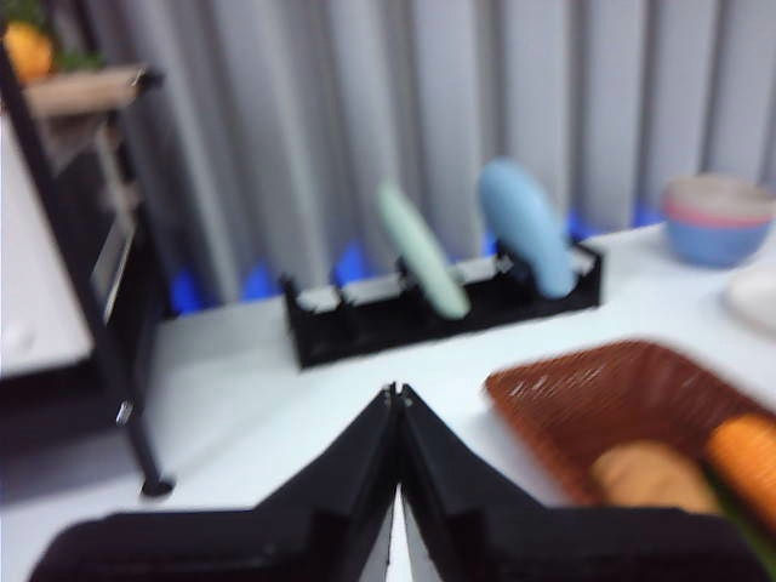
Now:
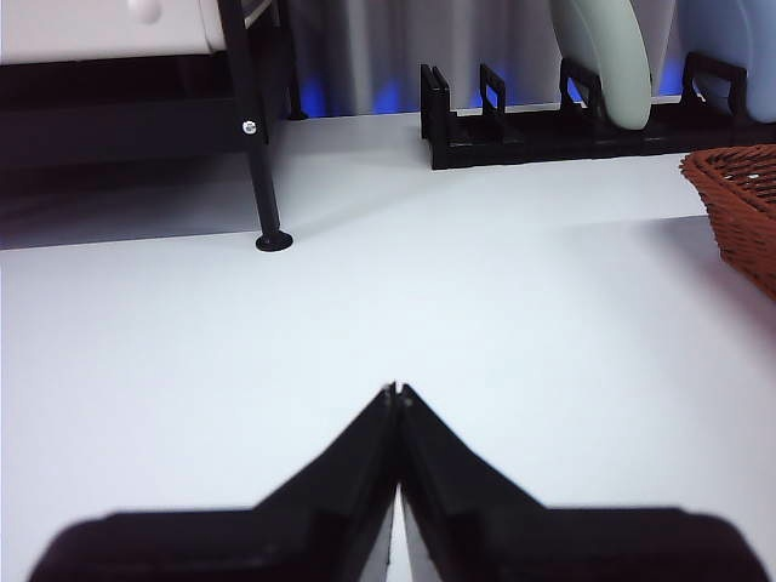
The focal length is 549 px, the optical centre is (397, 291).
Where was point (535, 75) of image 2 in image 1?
[381, 253]
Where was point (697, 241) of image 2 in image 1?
[508, 431]
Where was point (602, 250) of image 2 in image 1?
hidden
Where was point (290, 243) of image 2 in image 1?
[173, 486]
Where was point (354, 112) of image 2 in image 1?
[225, 301]
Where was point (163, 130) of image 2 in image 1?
[44, 430]
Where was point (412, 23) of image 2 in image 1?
[269, 224]
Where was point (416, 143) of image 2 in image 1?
[284, 339]
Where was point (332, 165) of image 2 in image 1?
[207, 377]
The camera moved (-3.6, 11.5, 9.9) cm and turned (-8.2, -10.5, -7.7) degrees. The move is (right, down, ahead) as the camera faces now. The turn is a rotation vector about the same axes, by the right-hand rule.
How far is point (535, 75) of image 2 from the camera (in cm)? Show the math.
Match in image 1: (381, 253)
Lens distortion: small
Without the rotation = (381, 253) rotated by (8.2, 10.5, 7.7) degrees = (494, 177)
Shift in y = 177 - 75 = 102 px
Pixels from centre = 177 - 291 = -114 px
Depth = (focal length * move down - pixels from centre * move ahead) / shift = (549 * 11.5 - (-114) * 9.9) / 102 = (6313.5 - (-1128.6)) / 102 = 7442.1 / 102 = 73.0 cm
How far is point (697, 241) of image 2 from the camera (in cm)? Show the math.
Match in image 1: (508, 431)
Lens distortion: small
Without the rotation = (508, 431) rotated by (8.2, 10.5, 7.7) degrees = (598, 375)
Shift in y = 375 - 241 = 134 px
Pixels from centre = 375 - 291 = 84 px
Depth = (focal length * move down - pixels from centre * move ahead) / shift = (549 * 11.5 - 84 * 9.9) / 134 = (6313.5 - 831.6) / 134 = 5481.9 / 134 = 40.9 cm
